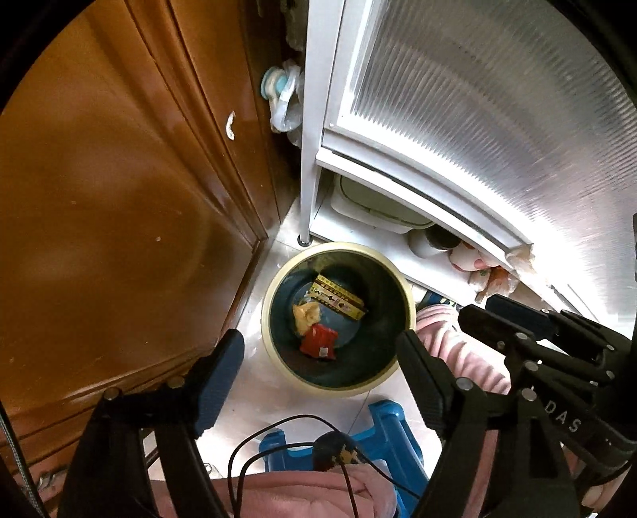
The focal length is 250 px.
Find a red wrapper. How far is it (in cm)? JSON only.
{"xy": [319, 341], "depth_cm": 54.7}
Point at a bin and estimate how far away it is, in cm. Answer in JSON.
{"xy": [275, 359], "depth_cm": 34.3}
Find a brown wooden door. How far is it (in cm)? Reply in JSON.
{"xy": [120, 199], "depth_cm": 10.0}
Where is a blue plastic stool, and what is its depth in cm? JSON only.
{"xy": [382, 434], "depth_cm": 44.0}
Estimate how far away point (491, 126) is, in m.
0.117
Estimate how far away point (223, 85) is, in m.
0.127
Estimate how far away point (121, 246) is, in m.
0.116
